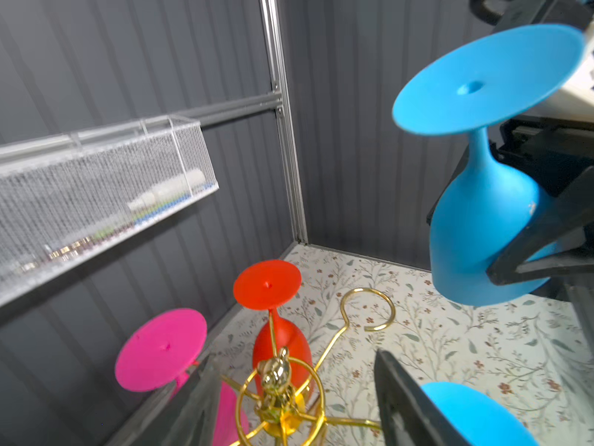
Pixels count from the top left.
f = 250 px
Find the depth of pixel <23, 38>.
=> Roughly 311 millimeters
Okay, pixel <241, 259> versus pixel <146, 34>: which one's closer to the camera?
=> Pixel <146, 34>
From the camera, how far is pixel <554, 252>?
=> Roughly 160 millimeters
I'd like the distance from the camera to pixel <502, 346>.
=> Roughly 489 millimeters
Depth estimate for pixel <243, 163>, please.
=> Roughly 671 millimeters
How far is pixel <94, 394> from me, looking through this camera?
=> Roughly 438 millimeters
